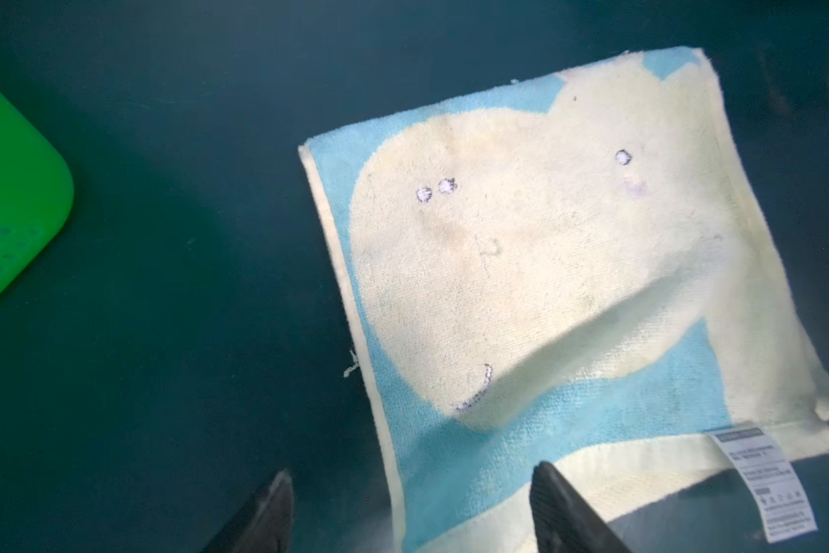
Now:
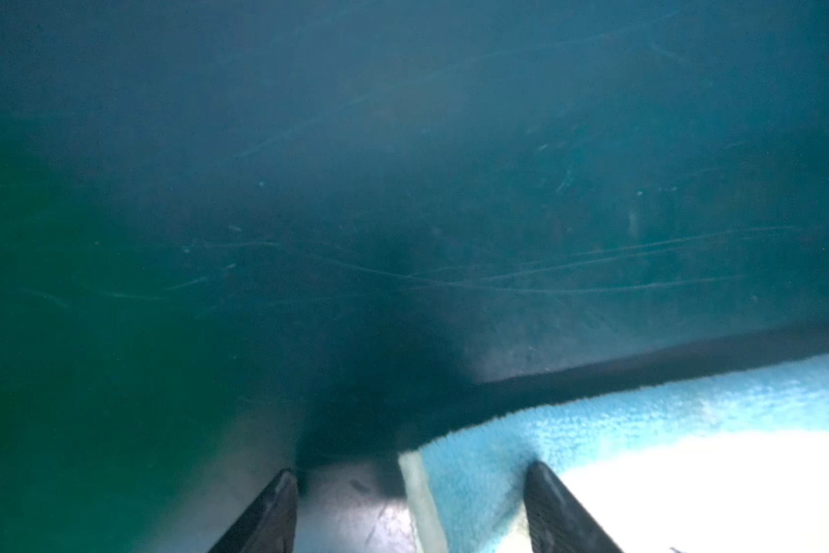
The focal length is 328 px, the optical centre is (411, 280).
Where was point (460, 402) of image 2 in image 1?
[335, 121]
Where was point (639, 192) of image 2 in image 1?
[407, 30]
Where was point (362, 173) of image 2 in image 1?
[280, 34]
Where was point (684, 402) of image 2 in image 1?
[445, 106]
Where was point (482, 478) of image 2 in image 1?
[346, 144]
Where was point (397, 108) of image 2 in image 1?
[294, 10]
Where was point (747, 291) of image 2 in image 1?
[468, 63]
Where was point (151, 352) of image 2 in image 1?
[182, 112]
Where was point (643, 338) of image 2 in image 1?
[422, 86]
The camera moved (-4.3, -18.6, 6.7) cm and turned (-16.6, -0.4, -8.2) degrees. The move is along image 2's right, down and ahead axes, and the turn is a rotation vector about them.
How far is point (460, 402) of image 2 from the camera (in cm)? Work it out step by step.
Match in image 1: (335, 121)
Lens distortion: small, but non-square pixels can throw off triangulation
Depth ≈ 10.0 cm
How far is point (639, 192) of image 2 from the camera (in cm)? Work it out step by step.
Match in image 1: (407, 30)
Lens distortion: small, but non-square pixels can throw off triangulation
Depth ≈ 9.8 cm
